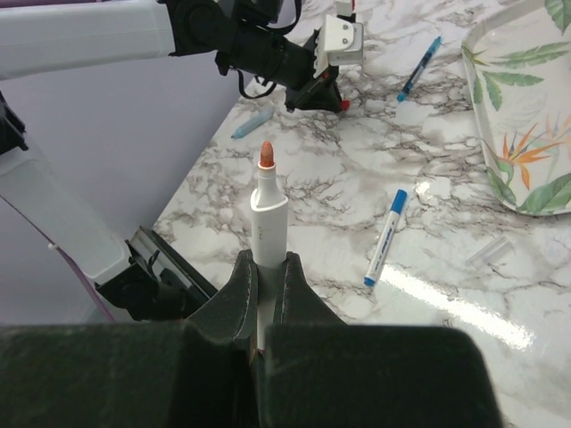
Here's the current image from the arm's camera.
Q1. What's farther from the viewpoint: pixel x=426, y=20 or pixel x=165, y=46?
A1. Probably pixel x=426, y=20.

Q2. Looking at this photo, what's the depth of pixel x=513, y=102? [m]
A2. About 0.39 metres from the camera.

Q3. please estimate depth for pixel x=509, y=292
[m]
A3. The camera is 0.32 metres from pixel x=509, y=292.

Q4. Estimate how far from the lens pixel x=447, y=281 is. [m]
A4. 0.35 metres or so.

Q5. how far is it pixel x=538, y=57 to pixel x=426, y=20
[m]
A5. Somewhere around 0.21 metres.

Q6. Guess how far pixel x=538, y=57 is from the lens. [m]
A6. About 0.40 metres.

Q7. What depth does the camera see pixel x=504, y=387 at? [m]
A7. Around 0.29 metres.

